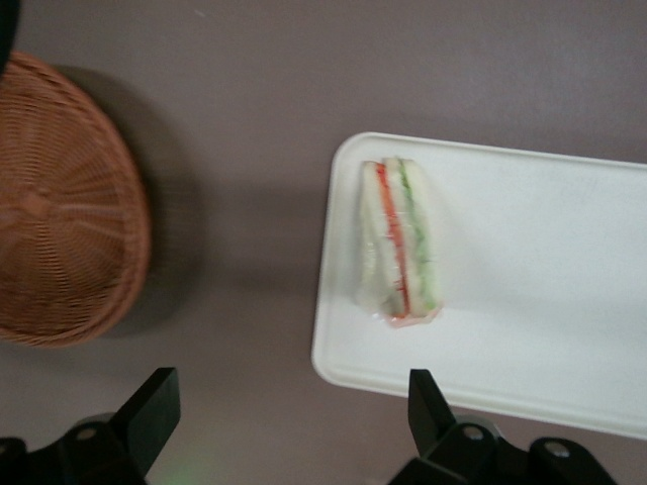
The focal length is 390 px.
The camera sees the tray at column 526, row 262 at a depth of 370 mm.
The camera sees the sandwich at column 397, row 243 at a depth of 376 mm.
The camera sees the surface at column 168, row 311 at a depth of 443 mm.
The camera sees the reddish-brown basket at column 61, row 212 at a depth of 407 mm.
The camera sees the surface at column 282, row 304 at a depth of 421 mm.
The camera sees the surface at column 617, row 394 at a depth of 394 mm.
